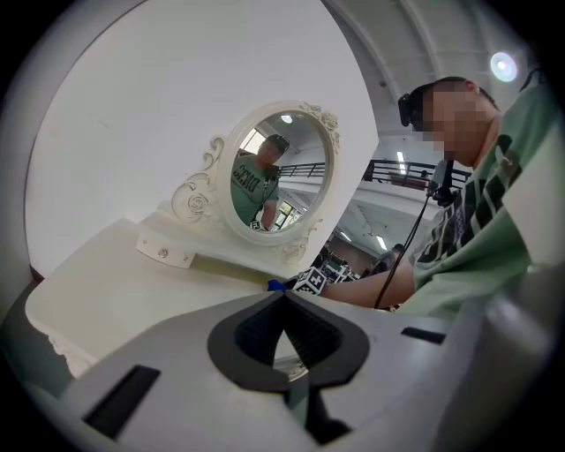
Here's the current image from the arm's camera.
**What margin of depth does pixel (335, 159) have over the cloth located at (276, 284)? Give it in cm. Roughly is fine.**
11 centimetres.

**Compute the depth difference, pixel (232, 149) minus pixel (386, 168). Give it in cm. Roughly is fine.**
-223 centimetres.

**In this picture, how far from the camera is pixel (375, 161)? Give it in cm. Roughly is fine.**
287 centimetres.

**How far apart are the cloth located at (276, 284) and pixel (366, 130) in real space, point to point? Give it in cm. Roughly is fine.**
109 centimetres.

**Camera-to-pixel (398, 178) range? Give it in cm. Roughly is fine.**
236 centimetres.

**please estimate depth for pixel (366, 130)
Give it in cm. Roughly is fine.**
70 centimetres.

